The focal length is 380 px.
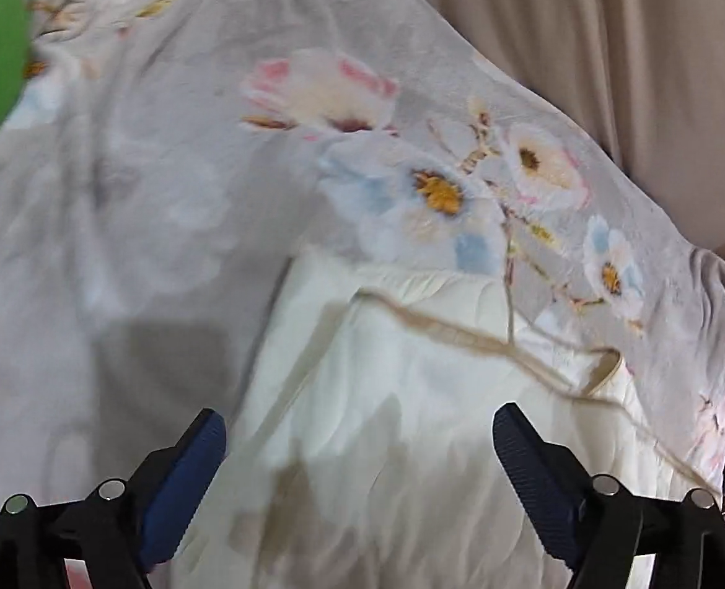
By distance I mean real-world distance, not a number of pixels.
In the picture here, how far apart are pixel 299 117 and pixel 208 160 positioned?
0.118m

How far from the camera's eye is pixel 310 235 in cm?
31.2

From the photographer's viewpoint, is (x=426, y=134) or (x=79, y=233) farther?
(x=426, y=134)

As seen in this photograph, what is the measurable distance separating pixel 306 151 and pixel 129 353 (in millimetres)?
247

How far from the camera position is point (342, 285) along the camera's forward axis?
26.7 cm

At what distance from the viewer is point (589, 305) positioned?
1.431ft

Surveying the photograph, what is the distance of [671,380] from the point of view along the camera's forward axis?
0.456m

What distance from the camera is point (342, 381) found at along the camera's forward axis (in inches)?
9.55

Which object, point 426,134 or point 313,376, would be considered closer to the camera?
point 313,376

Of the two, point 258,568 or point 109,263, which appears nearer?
point 258,568

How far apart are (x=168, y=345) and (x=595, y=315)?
0.481 metres

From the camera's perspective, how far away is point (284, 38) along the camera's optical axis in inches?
16.03

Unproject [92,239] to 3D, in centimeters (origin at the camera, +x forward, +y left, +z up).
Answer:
(22.9, 19.9, 4.2)

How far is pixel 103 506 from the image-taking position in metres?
0.056

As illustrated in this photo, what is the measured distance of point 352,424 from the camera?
0.777 feet

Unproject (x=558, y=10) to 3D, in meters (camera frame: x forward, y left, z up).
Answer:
(0.393, -0.291, 0.424)

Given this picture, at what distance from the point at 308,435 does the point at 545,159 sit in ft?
1.622

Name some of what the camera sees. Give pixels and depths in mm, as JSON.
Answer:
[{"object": "grey floral blanket", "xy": [208, 160], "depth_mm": 306}]
